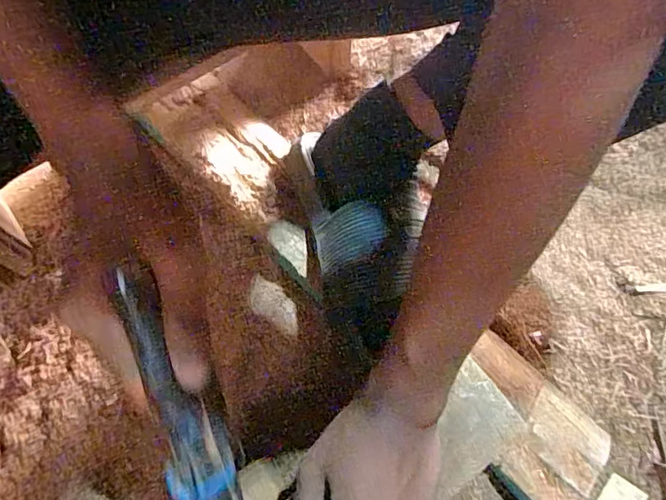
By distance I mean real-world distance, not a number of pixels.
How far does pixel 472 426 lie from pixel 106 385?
320 mm

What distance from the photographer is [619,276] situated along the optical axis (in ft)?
1.567

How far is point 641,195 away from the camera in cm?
52.1

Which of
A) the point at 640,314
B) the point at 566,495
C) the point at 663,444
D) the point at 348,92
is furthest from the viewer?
the point at 348,92

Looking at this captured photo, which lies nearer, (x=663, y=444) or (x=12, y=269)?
(x=663, y=444)

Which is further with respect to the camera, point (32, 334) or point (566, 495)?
point (32, 334)

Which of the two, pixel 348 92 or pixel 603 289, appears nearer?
pixel 603 289

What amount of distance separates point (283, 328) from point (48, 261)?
237mm

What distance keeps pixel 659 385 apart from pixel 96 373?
1.638ft

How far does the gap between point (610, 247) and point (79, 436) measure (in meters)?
0.532

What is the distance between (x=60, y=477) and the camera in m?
0.425

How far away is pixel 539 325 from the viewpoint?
45.6cm

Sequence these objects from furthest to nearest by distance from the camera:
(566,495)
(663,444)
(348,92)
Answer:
(348,92), (663,444), (566,495)

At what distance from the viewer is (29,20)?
320 mm

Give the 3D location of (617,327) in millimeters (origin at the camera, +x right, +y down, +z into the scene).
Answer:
(265, 72, 452)

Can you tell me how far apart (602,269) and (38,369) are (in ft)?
1.767

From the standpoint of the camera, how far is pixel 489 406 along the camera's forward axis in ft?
1.139

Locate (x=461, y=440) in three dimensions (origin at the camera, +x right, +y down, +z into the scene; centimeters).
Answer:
(9.0, 13.2, 34.1)

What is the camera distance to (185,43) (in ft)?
1.153

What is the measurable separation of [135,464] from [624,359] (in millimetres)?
440

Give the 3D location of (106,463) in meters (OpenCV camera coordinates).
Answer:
(-0.192, 0.181, 0.431)

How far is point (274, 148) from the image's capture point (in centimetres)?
50.2

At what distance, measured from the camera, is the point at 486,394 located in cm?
34.9
